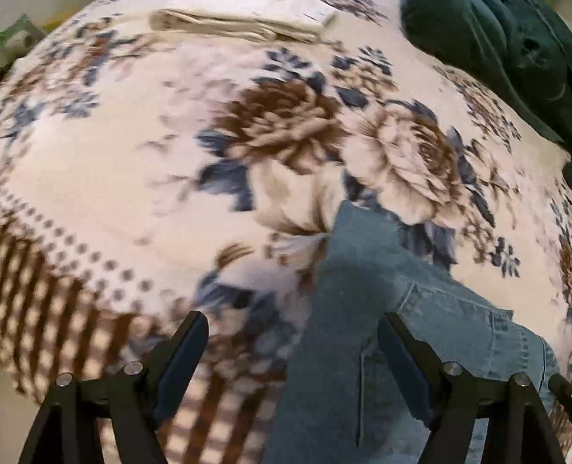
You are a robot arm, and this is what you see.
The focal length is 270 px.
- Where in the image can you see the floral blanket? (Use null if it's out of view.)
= (x=125, y=174)
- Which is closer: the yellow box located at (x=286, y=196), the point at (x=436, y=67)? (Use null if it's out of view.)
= null
